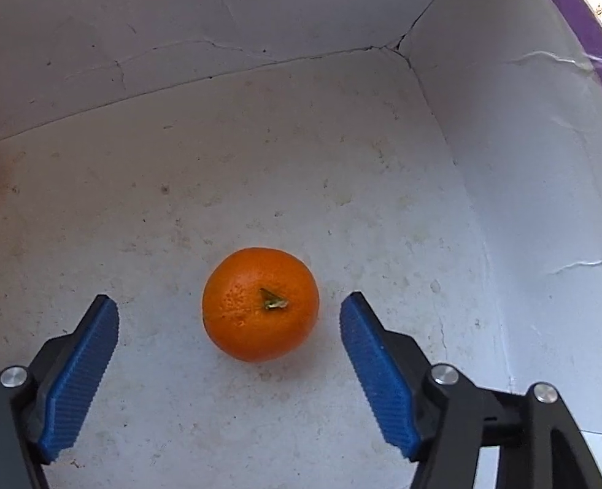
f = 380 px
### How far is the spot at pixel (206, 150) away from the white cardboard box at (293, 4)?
roughly 7.9 cm

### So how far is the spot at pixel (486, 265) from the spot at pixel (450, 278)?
I'd say 2.7 cm.

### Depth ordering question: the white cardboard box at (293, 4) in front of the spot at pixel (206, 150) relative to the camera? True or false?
true

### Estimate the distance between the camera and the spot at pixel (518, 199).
17.0 cm from the camera.

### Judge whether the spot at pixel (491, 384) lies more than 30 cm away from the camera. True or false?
false

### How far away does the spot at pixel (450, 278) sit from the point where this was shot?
That's 18.9 cm.

